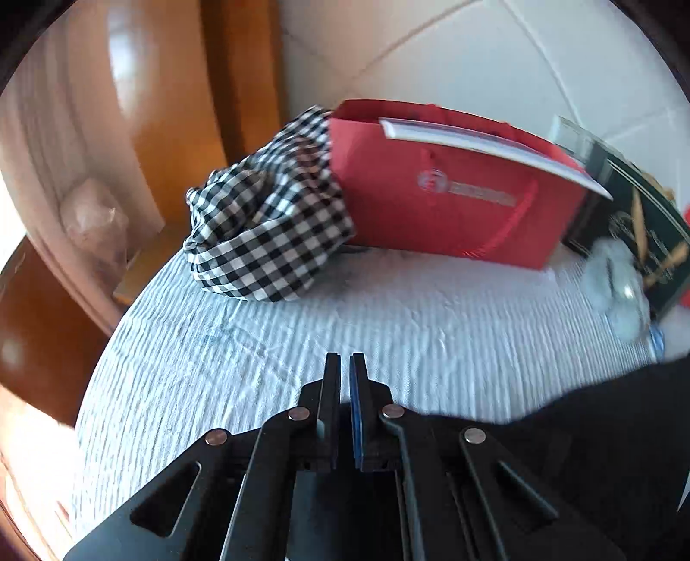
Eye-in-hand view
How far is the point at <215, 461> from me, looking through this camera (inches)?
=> Close to 2 inches.
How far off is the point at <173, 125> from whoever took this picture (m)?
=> I'd estimate 0.41 meters.
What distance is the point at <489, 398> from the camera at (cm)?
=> The camera is 18 centimeters from the point at <489, 398>.
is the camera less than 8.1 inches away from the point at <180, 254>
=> no
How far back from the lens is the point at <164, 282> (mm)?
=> Looks like 263 millimeters.
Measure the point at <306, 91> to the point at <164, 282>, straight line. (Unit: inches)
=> 19 inches or so.
